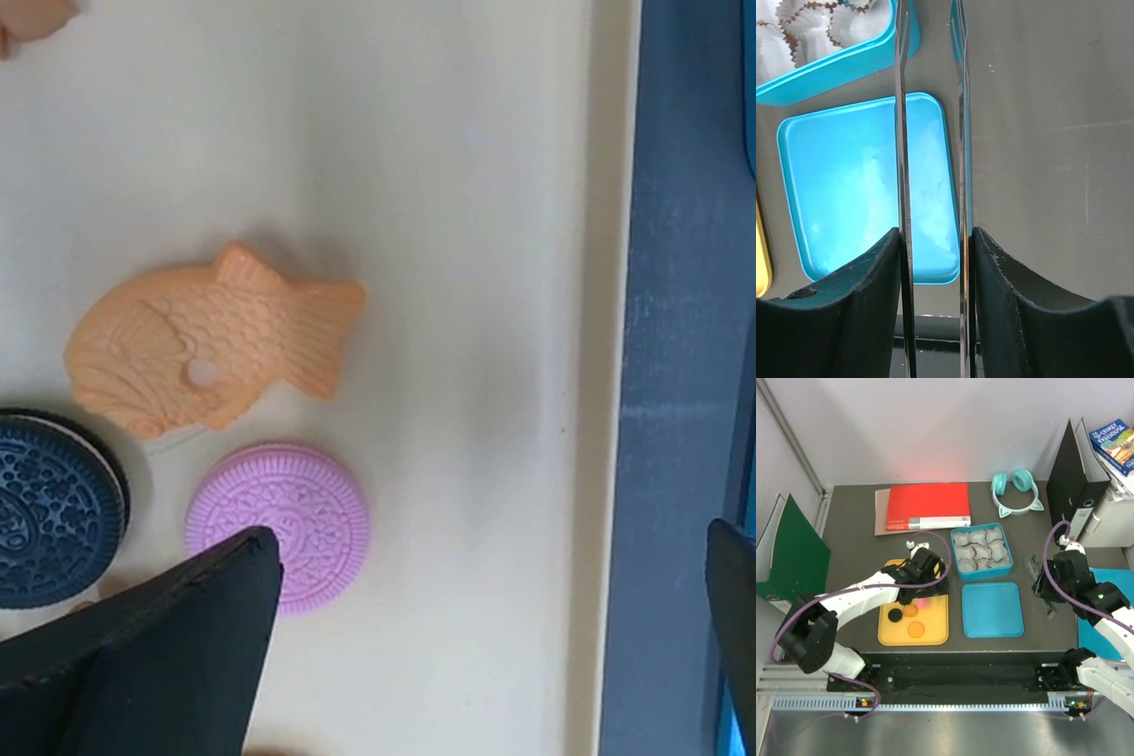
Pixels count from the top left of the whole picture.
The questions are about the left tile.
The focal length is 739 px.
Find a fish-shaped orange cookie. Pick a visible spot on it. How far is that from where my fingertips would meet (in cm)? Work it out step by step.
Where the fingertips would meet: pixel (489, 542), depth ≈ 14.9 cm
Fish-shaped orange cookie: pixel (214, 344), depth ≈ 15.4 cm
Ahead = object depth - fingertip depth = 15.4 - 14.9 = 0.5 cm
Right of the fingertips ≈ -5.8 cm
Down from the fingertips ≈ -4.1 cm
Distance = √(ahead² + right² + down²) = √(0.5² + (-5.8)² + (-4.1)²) = 7.1 cm
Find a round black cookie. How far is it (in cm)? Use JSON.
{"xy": [2, 506], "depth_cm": 15.7}
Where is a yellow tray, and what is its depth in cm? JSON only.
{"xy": [438, 202], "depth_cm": 17.0}
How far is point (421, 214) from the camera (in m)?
0.170
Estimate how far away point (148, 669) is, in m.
0.094
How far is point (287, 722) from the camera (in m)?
0.208
